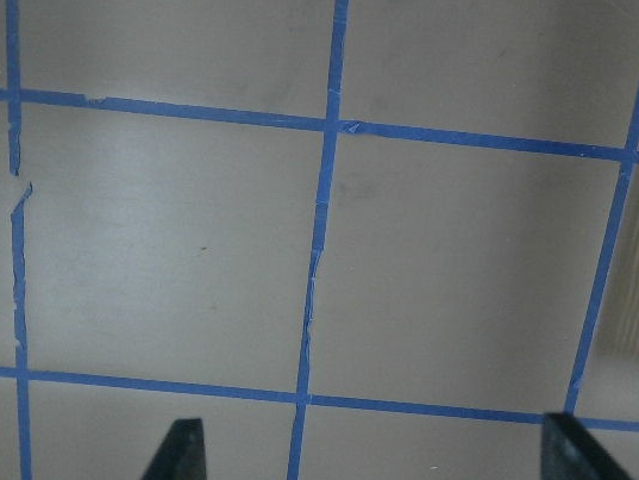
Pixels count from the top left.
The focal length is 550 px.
checking depth order, the spot at pixel <117, 301> or the spot at pixel <625, 18> nearer the camera? -> spot at pixel <625, 18>
In this picture, how far from the camera is the spot at pixel <133, 139>, in centimetres? Just the number. -> 43.6
The spot at pixel <625, 18> is how far from the spot at pixel <117, 301>, in centimetres? Just the number. -> 46.1
Tell me if the spot at pixel <177, 50> is beyond 100 cm from the camera. -> Nope.
How far is the spot at pixel <20, 275> from me, looking through this camera, in centimetres? Just the number. -> 46.7
